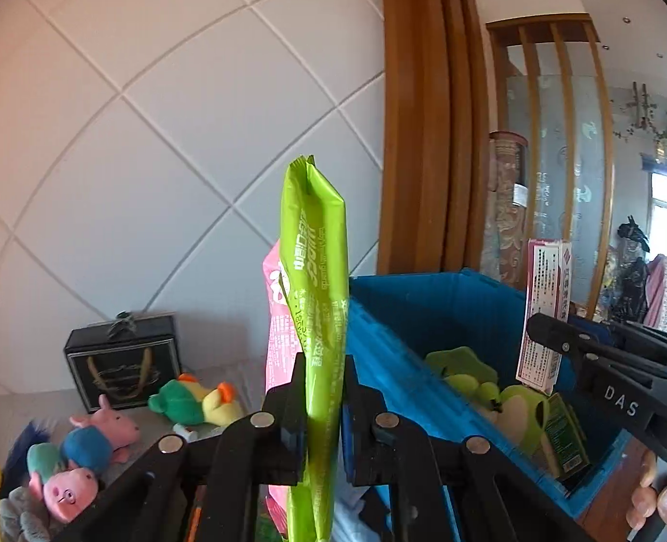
> In this picture, how far from the camera is the blue crate at <443, 308>? Measure in centimeters. Digits only.
65.5
> So how far away from us is the spot at pixel <110, 374> in this picture? Measure in centimeters. Digits only.
45.5
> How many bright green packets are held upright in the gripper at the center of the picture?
There is one bright green packet in the gripper.
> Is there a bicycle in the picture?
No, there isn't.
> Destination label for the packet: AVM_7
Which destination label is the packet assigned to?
The packet is assigned to AVM_7.
> Which of the spot at <511, 395> and the spot at pixel <425, 310> is at the greater distance from the camera?
spot at pixel <425, 310>
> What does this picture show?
A black gripper holds a shiny green packet in front of a surface with plush toys and a dark box, while another gripper holds a small white and red box over a blue container.
